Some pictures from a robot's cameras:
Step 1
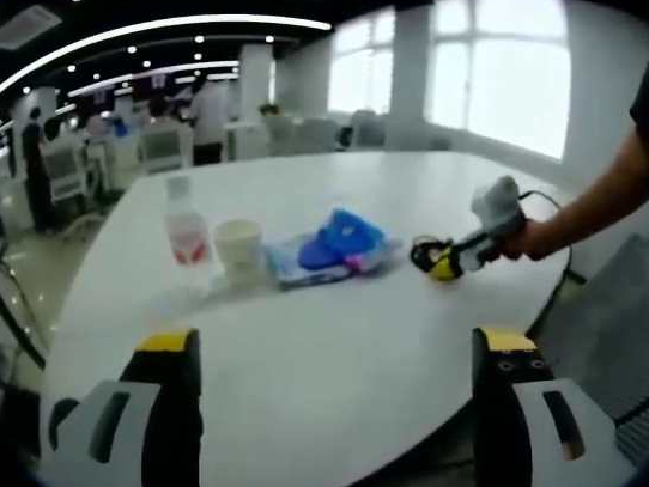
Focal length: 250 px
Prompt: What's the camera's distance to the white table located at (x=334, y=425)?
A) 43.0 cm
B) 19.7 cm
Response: B)

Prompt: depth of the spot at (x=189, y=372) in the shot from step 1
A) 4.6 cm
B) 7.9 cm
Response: B)

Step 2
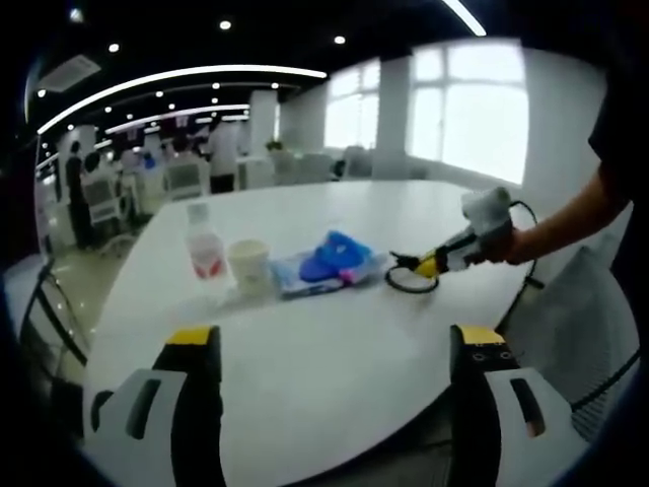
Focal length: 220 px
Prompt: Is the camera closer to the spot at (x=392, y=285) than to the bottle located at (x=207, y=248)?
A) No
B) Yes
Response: A)

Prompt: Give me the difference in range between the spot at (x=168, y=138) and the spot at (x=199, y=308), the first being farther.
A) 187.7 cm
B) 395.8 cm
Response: A)

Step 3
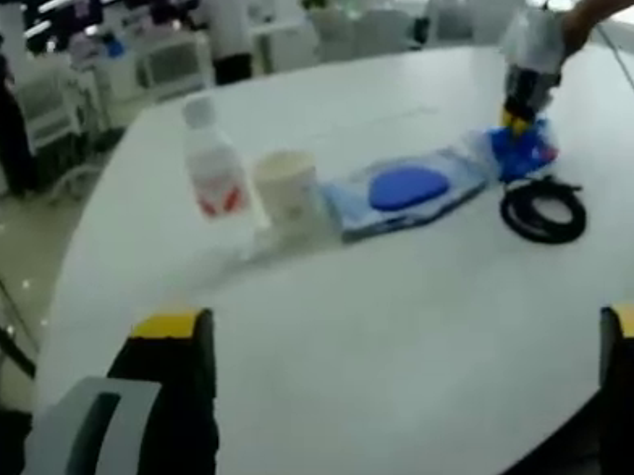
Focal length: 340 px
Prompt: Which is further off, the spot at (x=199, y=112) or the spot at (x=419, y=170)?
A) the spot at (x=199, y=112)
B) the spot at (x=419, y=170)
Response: B)

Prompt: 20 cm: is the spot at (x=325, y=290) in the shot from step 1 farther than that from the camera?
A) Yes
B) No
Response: A)

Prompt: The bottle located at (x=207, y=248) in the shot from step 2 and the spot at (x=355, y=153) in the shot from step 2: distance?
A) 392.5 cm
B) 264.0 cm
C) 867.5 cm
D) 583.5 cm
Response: B)

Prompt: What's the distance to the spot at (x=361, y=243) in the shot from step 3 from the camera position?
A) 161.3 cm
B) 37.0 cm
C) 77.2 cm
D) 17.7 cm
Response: B)

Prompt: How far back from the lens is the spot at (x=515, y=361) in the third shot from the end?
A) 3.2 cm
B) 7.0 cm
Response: B)

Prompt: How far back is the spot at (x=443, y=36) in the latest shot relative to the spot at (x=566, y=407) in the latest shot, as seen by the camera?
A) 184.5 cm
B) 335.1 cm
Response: A)

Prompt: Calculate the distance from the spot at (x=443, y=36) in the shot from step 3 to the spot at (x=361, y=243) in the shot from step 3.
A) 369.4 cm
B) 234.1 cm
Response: B)

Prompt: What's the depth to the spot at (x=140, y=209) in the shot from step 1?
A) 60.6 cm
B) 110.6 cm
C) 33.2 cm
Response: A)

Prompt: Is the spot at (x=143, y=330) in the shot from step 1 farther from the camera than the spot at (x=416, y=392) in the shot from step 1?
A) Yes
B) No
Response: A)

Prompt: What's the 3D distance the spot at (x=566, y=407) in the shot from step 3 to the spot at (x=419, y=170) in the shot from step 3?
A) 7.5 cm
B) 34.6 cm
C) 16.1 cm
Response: B)

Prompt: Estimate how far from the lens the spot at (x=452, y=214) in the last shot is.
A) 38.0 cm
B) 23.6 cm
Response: A)

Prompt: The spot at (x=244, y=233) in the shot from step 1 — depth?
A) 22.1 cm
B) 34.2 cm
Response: B)

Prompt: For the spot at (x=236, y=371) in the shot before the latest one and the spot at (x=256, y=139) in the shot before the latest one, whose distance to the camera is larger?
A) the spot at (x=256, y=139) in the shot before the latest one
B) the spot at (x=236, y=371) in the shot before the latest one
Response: A)

